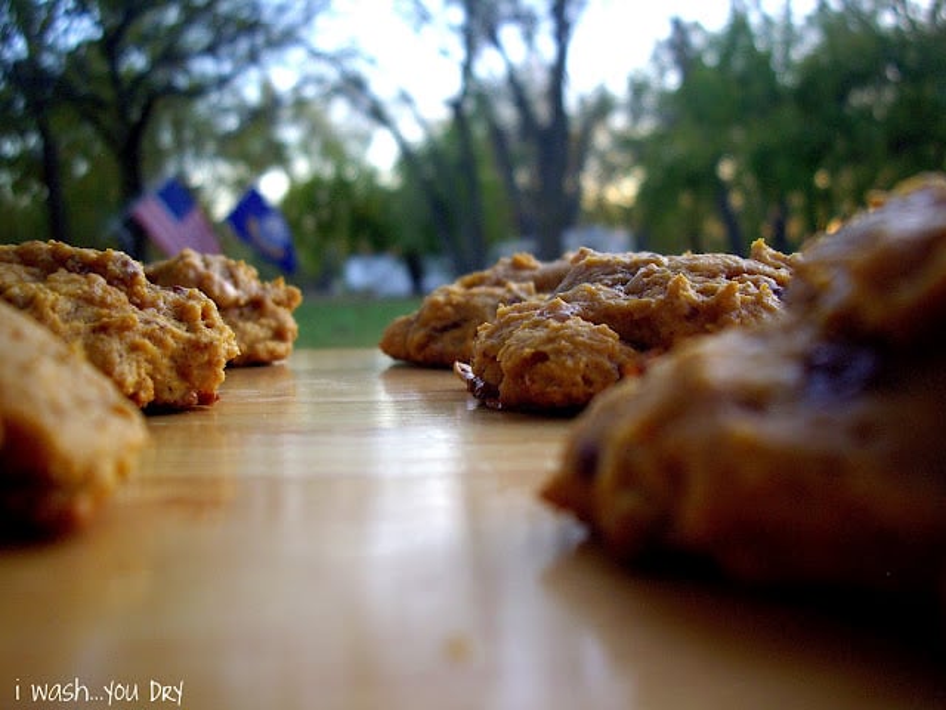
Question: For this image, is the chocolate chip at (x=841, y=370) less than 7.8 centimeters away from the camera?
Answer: No

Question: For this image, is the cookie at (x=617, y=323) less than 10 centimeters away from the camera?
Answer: No

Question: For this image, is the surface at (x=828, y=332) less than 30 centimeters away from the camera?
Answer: Yes

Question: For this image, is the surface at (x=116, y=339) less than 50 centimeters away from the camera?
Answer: Yes

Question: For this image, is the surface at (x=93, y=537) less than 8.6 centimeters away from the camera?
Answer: No

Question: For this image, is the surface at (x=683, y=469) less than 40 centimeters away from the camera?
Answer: Yes

